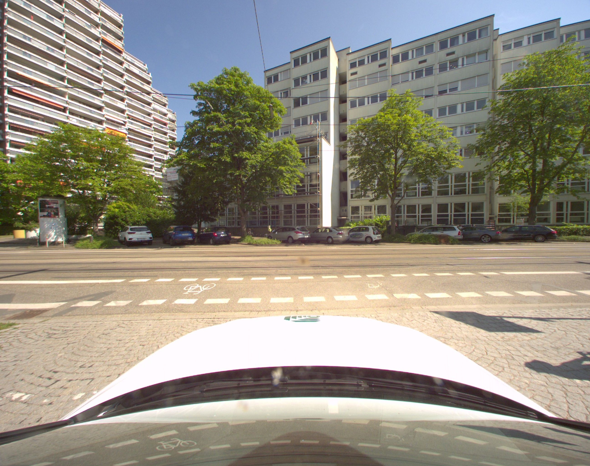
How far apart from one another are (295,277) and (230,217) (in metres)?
28.8

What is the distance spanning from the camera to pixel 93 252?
1367 centimetres

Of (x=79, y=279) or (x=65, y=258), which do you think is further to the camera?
(x=65, y=258)

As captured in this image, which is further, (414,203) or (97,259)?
(414,203)

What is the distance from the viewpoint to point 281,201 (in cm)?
2854

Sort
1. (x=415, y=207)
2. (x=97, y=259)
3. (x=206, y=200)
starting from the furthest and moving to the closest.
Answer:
(x=415, y=207) > (x=206, y=200) > (x=97, y=259)

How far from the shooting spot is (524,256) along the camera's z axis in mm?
10121

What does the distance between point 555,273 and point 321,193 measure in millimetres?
21019

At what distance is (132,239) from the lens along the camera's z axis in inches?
670

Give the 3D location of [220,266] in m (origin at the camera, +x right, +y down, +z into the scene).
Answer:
(-2.99, 1.31, 8.39)

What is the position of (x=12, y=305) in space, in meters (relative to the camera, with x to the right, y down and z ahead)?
(-6.13, 1.56, 4.72)

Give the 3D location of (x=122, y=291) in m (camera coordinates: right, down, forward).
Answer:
(-4.44, 1.48, 5.54)

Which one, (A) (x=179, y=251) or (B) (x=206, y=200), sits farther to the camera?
(B) (x=206, y=200)

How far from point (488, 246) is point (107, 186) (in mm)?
31461

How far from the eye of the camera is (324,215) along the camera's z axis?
87.8 ft

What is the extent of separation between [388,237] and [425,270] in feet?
42.9

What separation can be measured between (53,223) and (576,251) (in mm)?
35814

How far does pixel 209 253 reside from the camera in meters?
12.1

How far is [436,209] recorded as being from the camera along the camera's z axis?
2879 centimetres

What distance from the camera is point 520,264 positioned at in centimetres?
806

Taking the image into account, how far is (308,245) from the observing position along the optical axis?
55.5ft

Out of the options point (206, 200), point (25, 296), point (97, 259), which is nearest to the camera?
point (25, 296)

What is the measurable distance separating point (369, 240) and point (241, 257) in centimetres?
1137
